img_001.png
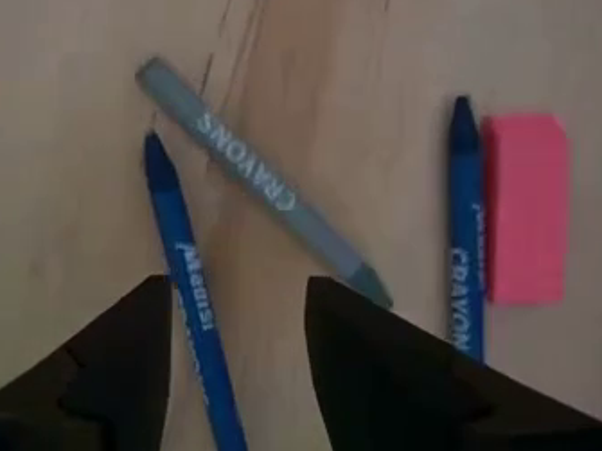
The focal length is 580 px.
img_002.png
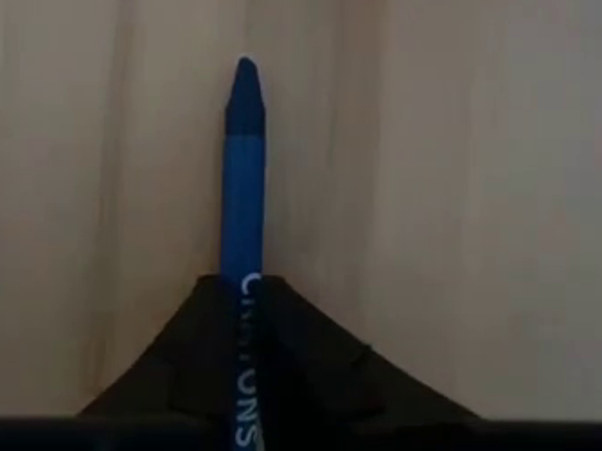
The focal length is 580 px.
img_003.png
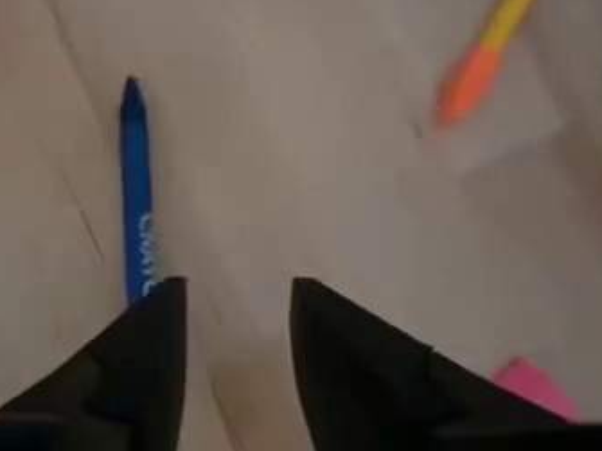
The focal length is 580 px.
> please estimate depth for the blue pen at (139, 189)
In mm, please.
150
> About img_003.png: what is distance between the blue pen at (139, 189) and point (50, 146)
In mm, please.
28
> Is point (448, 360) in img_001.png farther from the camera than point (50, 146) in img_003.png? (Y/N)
N
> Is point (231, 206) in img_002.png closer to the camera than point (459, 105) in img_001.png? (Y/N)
Y
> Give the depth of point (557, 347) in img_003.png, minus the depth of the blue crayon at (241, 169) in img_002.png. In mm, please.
82
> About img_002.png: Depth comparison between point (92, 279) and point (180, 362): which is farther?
point (92, 279)
